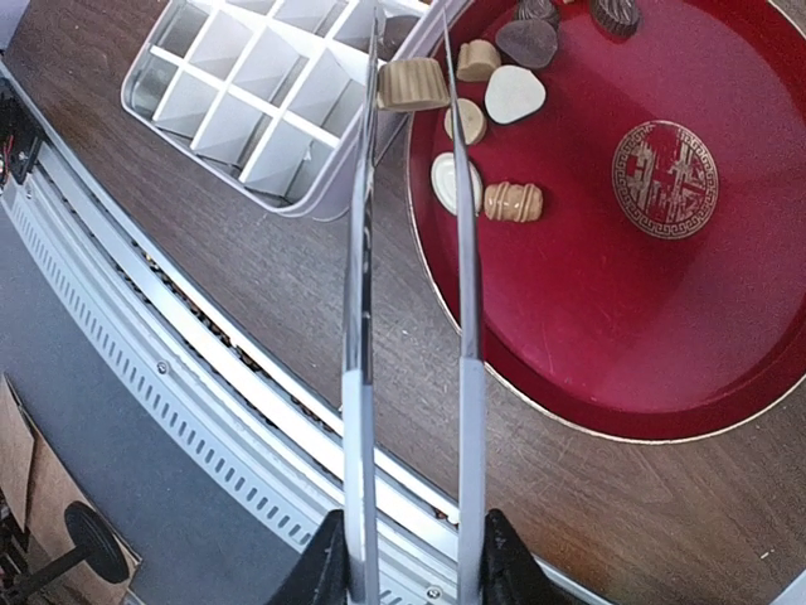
[request] Which way in the onboard image, up or down, gets the tool pointing at the chocolate at pixel (527, 40)?
[reply] up
[request] Which way in the onboard image, up or down, gets the tool pointing at the white divided box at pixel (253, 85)?
[reply] up
[request] what's the side-to-side gap from the fingers to the white divided box
I need it in inches. No need to be exact.
[reply] 4 left
[request] From the jaws, how far left or right is the red plate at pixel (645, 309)? I need it in inches. No need to be exact.
[reply] 5 right
[request] Which way must you shift to be aligned with the chocolate at pixel (527, 40): left or right?
[reply] right
[request] Forward gap along the gripper's pointing direction between gripper tips and the white divided box? I need it in inches. No need to be exact. Digits only.
[reply] 8
